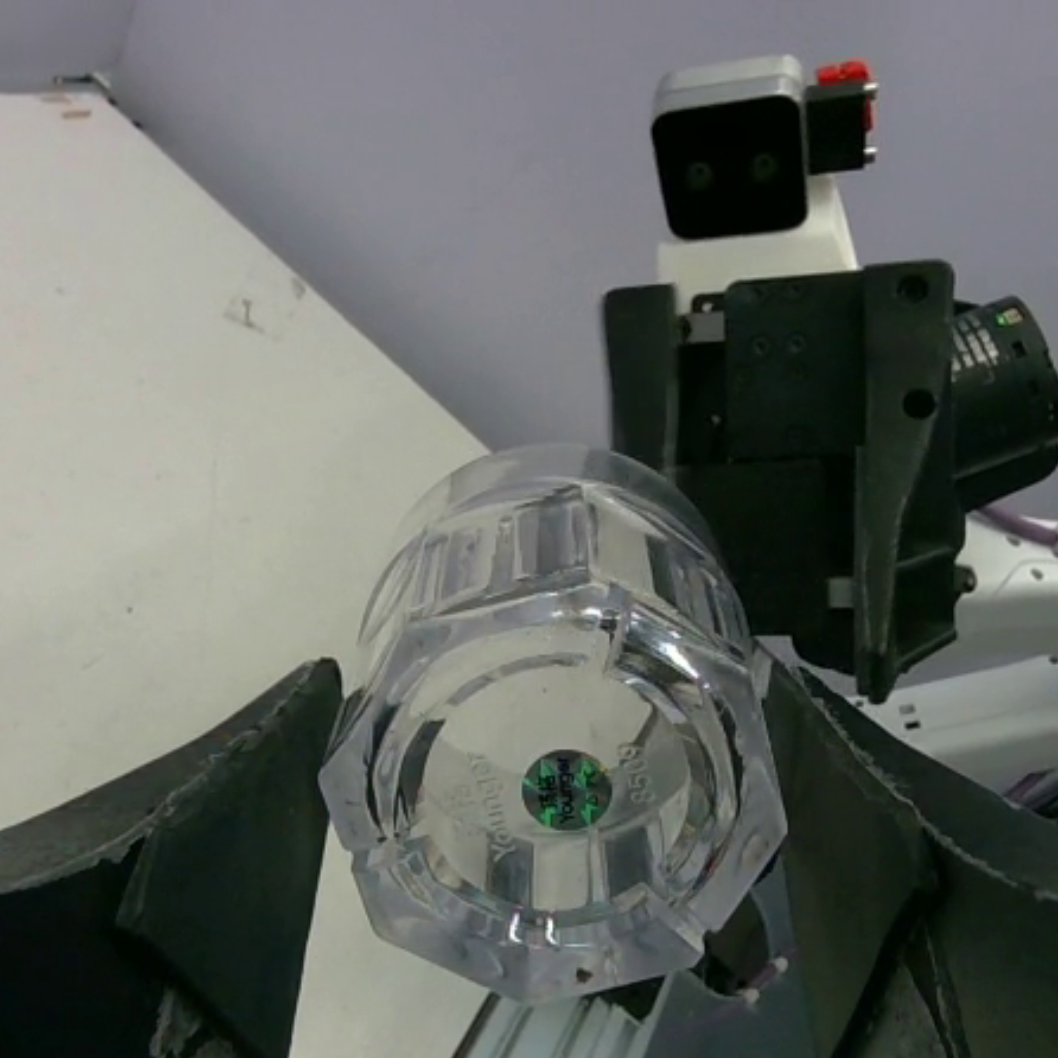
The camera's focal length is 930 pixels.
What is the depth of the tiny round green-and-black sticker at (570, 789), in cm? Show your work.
Real size ≈ 1.3 cm
Edge pixels: (523, 789), (610, 789)
Apparent size = 610 - 523 = 87 px
Distance = focal length · real size / apparent size = 930 · 1.3 / 87 = 13.9 cm
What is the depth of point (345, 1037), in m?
0.439
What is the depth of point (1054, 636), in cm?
41.7
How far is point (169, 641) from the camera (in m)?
0.512
